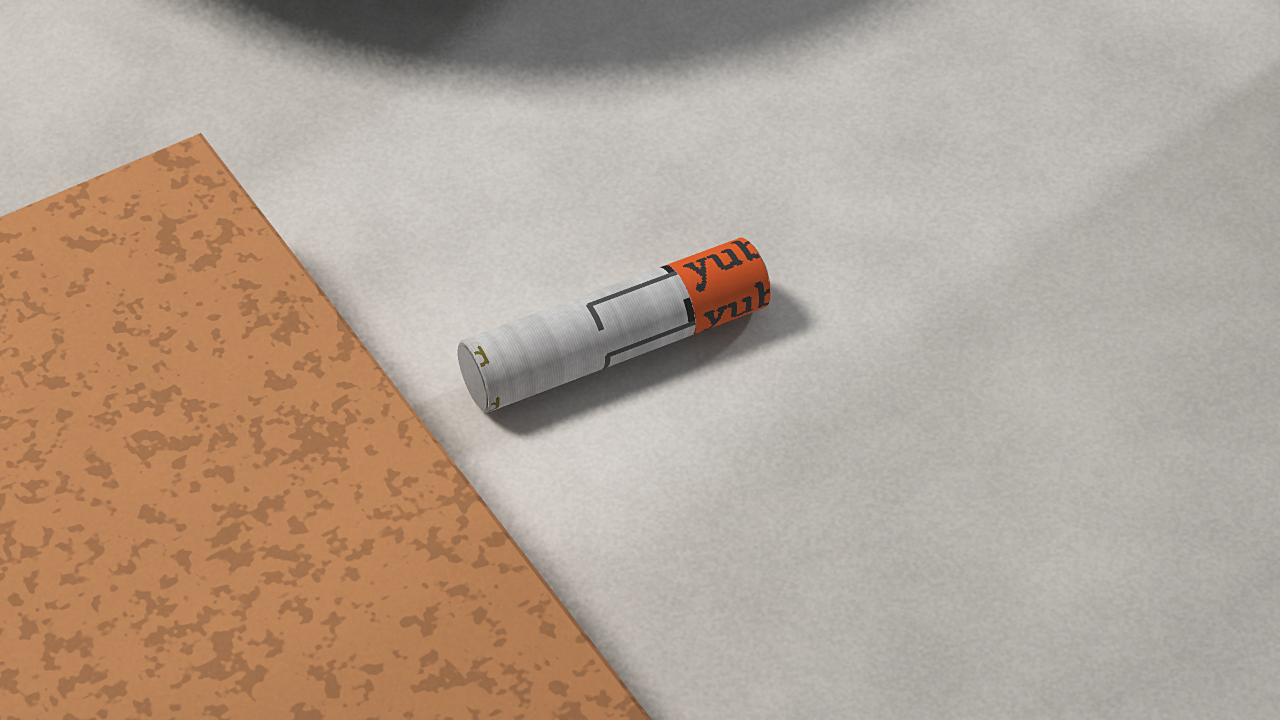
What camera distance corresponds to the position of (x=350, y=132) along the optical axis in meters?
0.436

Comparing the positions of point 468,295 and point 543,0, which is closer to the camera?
point 468,295

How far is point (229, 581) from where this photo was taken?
355mm

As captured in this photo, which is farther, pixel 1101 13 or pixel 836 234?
pixel 1101 13

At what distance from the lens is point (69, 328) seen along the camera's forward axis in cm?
38.2

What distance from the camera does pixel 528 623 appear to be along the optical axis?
0.352 m

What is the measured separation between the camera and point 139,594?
13.94 inches

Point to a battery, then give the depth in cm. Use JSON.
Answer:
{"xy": [613, 324], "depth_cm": 39.9}

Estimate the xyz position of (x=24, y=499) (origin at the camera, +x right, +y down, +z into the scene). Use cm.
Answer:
(-7.7, 1.7, 36.3)

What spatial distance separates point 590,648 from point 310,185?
10.9cm

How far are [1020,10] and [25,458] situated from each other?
0.176m

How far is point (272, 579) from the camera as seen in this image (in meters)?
0.356

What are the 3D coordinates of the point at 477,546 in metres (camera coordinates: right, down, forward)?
(-0.020, 0.023, 0.359)

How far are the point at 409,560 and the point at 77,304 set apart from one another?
0.062 meters

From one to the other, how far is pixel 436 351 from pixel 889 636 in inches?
3.06

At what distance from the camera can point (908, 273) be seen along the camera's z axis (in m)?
0.419

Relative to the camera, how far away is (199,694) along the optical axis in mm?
345
